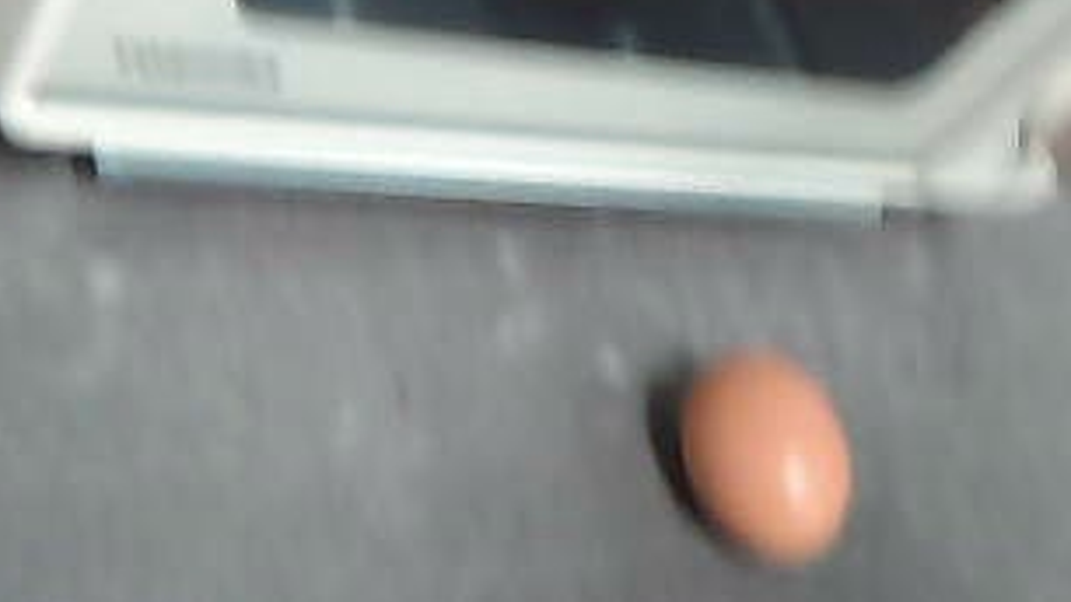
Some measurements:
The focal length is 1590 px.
Am I right that the egg is wider than 20 millimeters? (yes/no)
Answer: Yes.
What's the range from the camera to the egg (mm)?
Answer: 427 millimeters.
